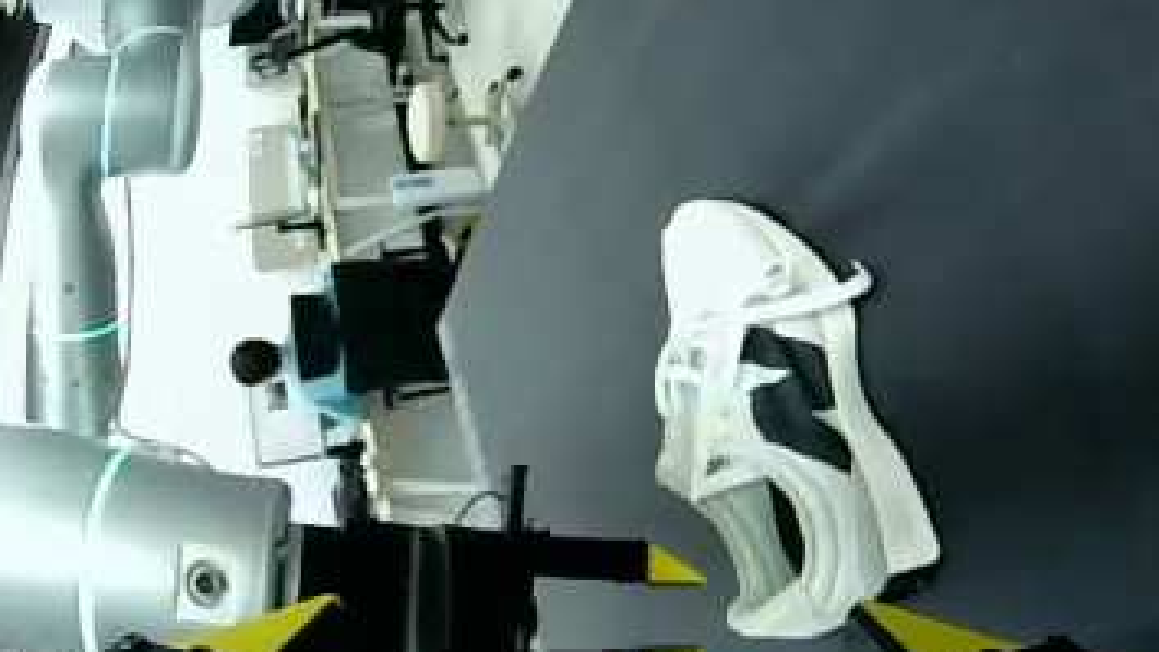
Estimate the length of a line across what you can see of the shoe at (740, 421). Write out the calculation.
Actual span: about 12.3 cm
Opposite edges: (661, 442), (861, 391)
Span in pixels = sqrt((861 - 661)^2 + (442 - 391)^2) = 206 px
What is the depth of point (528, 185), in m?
0.810
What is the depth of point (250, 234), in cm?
345.0
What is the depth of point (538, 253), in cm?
81.6
